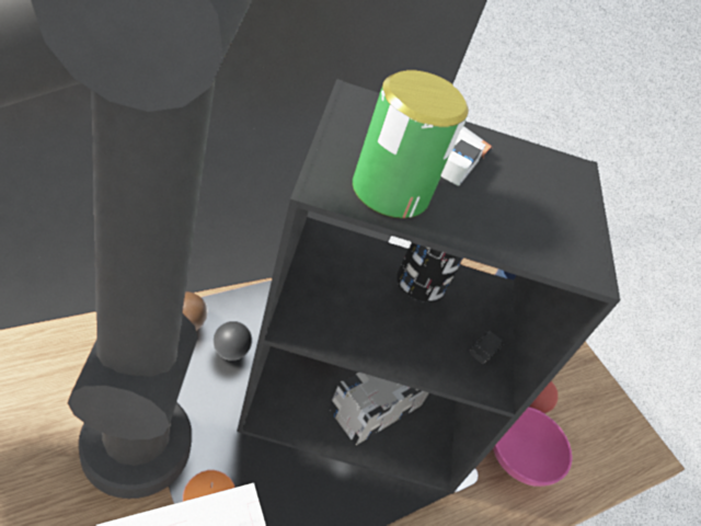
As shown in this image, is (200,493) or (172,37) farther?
(200,493)

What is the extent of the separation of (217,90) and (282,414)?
1.906ft

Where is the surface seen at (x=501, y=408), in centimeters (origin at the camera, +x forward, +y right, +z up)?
(72.5, 17.2, -16.5)

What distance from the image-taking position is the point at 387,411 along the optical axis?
2.819ft

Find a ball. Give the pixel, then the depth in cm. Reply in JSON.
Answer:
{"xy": [232, 340], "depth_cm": 90.0}

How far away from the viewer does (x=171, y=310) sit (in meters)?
0.573

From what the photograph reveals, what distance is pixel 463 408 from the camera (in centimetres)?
92.5

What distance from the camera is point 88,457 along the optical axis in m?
0.760

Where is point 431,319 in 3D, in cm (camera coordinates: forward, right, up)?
(79.0, 10.0, -7.0)

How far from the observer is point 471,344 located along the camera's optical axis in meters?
0.779

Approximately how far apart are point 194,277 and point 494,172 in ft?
3.182

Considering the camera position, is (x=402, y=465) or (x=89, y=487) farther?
(x=402, y=465)

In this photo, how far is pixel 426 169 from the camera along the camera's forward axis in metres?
0.533

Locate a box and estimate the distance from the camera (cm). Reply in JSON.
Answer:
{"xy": [371, 404], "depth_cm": 85.0}

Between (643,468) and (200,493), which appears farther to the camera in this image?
(643,468)

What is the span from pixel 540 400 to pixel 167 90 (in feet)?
2.570

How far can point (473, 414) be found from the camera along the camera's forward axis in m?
0.870

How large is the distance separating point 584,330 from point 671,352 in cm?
176.1

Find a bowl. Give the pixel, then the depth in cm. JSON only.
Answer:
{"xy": [535, 449], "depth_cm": 95.8}

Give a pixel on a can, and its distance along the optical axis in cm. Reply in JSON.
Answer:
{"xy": [409, 143], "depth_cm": 51.2}

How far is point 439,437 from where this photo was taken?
92.6 cm
